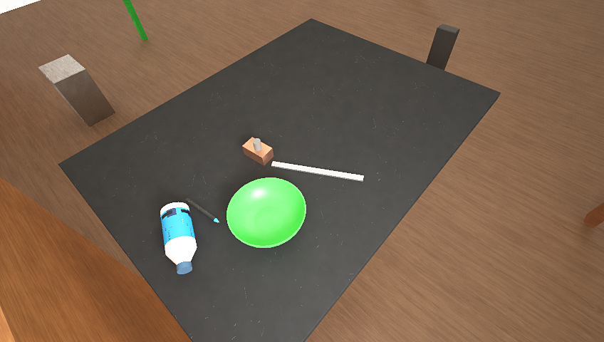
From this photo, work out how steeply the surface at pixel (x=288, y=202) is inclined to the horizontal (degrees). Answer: approximately 36 deg
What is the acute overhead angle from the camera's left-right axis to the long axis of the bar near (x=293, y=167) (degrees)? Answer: approximately 13 deg
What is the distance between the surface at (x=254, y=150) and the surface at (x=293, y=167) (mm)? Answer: approximately 115 mm
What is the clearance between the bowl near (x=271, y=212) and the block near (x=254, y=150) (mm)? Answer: approximately 81 mm
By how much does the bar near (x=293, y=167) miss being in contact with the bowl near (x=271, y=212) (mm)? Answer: approximately 80 mm
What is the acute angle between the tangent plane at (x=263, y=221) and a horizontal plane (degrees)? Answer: approximately 0 deg
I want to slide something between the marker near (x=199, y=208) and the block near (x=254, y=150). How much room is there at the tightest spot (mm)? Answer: approximately 189 mm
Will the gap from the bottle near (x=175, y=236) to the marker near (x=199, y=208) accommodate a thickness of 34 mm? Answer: no
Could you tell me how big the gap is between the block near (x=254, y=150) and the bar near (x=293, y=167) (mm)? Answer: approximately 12 mm
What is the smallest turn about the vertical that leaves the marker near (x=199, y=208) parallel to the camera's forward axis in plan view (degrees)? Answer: approximately 52 deg
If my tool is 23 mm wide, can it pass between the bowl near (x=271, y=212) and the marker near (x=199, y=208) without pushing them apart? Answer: yes
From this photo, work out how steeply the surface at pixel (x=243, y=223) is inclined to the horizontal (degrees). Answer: approximately 35 deg
